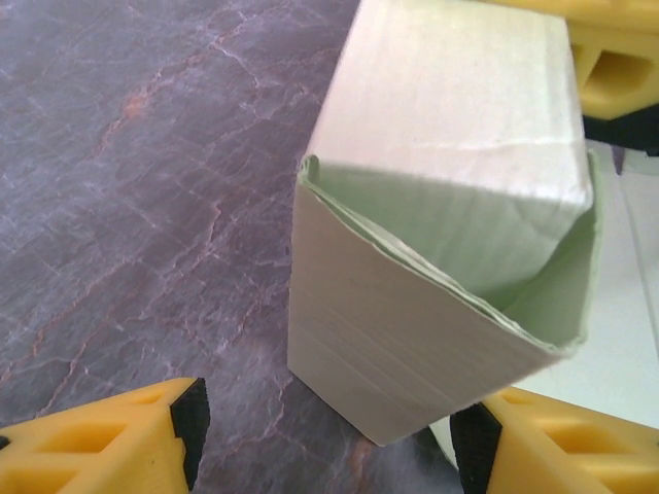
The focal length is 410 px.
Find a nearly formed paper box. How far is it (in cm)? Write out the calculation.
Pixel: (447, 211)
Opposite edges: (293, 217), (599, 229)
Span in the image = √((599 − 293)² + (229 − 217)²) = 306 px
Real span ≈ 4.4 cm
Depth = focal length × real span ÷ span in the image = 410 × 4.4 ÷ 306 = 5.9 cm
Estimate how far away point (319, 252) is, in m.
0.07
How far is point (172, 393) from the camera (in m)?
0.08
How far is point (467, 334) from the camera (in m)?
0.06
